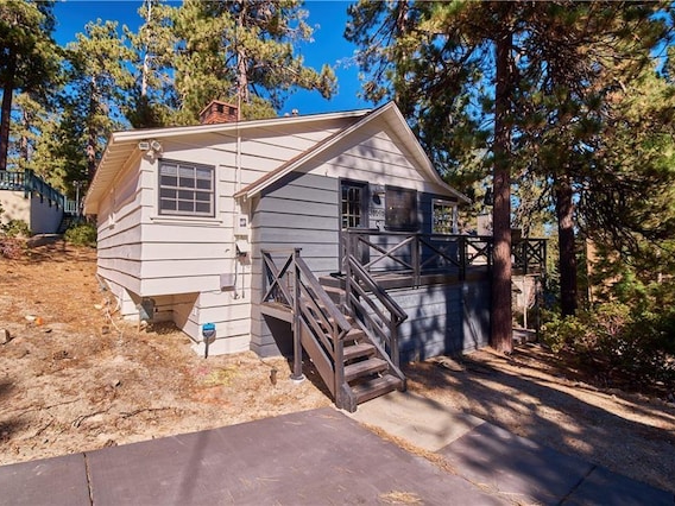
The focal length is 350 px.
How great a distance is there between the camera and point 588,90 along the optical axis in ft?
25.7

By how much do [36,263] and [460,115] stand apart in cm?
1303

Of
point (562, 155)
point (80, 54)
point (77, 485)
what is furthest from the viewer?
point (80, 54)

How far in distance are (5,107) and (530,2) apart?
70.6 feet

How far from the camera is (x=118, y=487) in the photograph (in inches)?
107

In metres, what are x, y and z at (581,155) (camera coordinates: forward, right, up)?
(7.52, 5.19, 2.09)

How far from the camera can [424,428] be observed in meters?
3.98

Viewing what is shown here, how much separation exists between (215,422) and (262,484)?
4.50ft

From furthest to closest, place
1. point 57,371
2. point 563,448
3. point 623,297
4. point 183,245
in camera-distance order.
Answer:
point 623,297 > point 183,245 > point 57,371 > point 563,448

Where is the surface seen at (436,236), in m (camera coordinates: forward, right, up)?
(7.50, 2.12, 0.34)

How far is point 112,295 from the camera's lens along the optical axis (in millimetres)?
8754

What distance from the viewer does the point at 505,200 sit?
8.14 metres

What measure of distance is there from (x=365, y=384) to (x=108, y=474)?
298cm

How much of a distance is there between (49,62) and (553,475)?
2251cm

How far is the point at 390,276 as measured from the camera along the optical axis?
7036 mm

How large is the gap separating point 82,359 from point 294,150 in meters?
5.16

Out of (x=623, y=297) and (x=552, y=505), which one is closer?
(x=552, y=505)

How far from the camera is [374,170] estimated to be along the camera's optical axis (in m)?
8.12

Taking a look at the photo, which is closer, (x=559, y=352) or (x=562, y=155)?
(x=562, y=155)

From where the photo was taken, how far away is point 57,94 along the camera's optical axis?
17541mm

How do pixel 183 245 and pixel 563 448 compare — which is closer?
pixel 563 448

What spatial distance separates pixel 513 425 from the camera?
4202 mm

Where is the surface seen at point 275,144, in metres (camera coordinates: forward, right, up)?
(6.92, -1.25, 2.17)
